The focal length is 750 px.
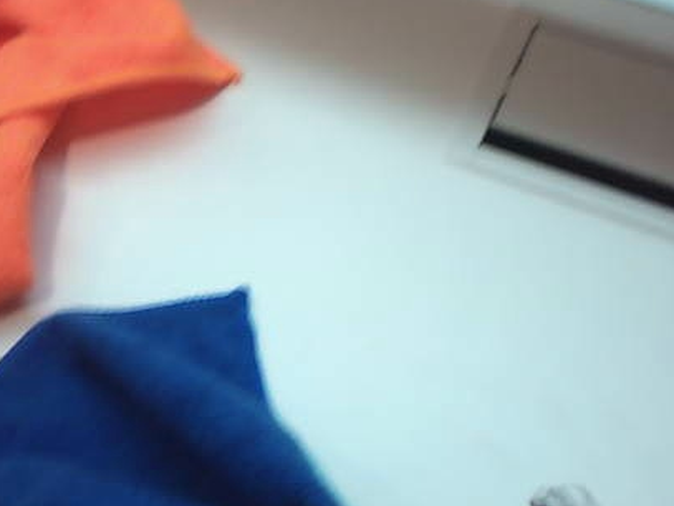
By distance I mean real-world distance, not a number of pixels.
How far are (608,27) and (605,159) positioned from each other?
0.305 feet

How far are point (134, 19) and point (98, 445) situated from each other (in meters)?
0.19

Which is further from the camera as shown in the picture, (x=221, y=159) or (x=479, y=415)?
(x=221, y=159)

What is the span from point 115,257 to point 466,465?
152mm

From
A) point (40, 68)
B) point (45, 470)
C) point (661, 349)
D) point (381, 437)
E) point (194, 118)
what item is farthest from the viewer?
point (194, 118)

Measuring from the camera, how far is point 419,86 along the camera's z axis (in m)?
0.36

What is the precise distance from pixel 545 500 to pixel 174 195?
18.2cm

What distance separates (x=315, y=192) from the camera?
0.32 metres

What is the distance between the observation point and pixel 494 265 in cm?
30.3

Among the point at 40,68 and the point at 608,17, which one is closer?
the point at 40,68

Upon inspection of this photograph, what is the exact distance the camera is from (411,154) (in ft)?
1.09

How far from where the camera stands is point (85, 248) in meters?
0.29

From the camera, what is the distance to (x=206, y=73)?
333 millimetres

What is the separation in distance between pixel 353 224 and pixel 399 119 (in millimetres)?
65

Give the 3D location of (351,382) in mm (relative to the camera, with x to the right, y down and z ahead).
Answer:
(5, 46, 270)

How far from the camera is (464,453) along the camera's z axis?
0.26 metres

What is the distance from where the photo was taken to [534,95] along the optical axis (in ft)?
1.17

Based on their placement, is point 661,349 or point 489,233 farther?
point 489,233

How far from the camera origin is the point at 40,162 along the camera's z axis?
0.32m

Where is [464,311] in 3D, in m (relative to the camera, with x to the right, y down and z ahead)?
(0.049, 0.022, 0.289)

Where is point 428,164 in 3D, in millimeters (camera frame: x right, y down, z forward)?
(40, -39, 330)

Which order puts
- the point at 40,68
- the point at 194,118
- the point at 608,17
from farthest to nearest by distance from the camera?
the point at 608,17 > the point at 194,118 > the point at 40,68

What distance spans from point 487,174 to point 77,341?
7.18 inches
